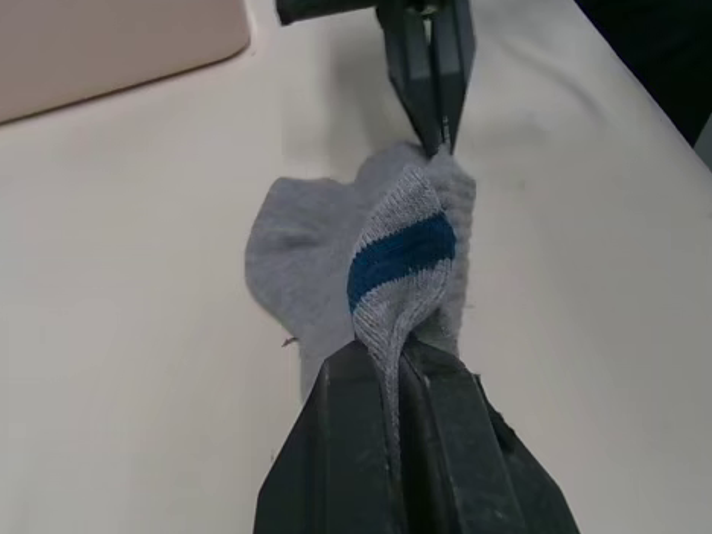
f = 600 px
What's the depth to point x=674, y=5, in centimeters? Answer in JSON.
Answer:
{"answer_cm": 88.1}
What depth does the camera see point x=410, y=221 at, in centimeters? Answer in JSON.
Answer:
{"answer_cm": 10.0}
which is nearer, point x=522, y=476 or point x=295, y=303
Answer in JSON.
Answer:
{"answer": "point x=522, y=476"}
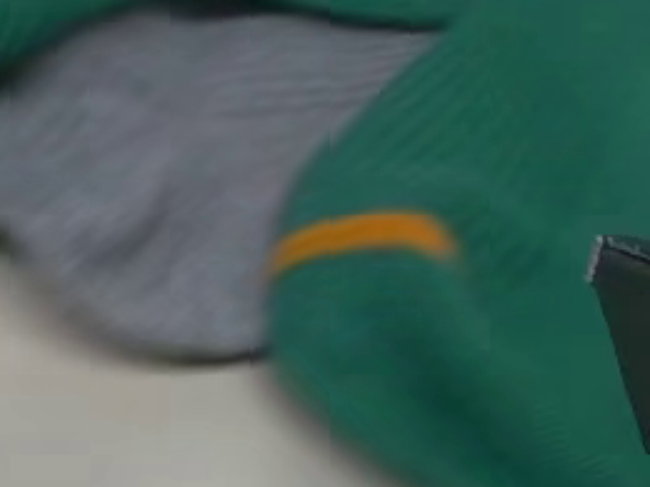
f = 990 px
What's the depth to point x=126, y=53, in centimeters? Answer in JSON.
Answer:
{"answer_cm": 18.0}
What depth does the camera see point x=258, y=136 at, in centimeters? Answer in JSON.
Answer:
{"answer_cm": 18.4}
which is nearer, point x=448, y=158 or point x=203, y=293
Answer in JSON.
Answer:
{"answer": "point x=203, y=293"}
